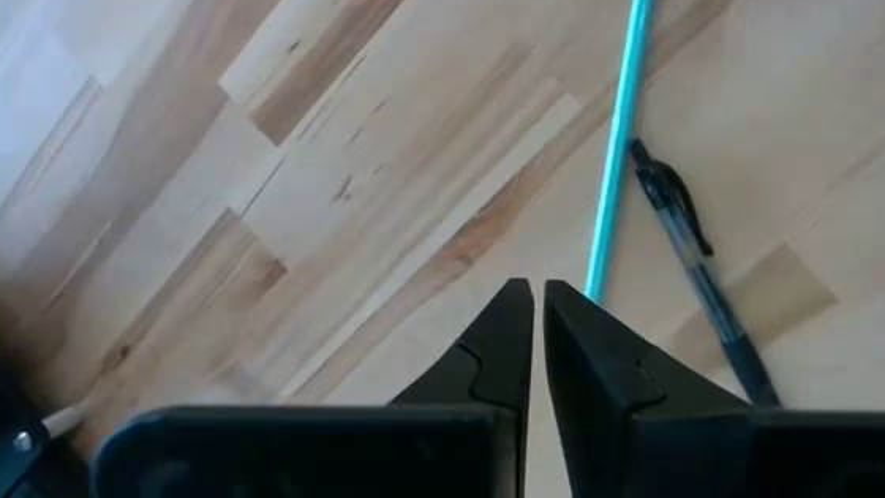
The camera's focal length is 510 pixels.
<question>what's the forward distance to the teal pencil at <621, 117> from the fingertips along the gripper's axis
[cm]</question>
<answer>11.2 cm</answer>
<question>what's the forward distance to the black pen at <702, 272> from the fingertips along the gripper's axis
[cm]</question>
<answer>8.9 cm</answer>
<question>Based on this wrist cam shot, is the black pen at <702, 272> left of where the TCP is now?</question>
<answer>no</answer>
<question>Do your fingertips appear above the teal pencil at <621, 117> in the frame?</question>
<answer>no</answer>
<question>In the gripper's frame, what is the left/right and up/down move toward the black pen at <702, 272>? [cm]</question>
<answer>7.2 cm to the right, 3.5 cm down</answer>
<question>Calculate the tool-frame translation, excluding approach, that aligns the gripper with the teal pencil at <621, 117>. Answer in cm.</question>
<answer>4.0 cm to the right, 2.3 cm up</answer>
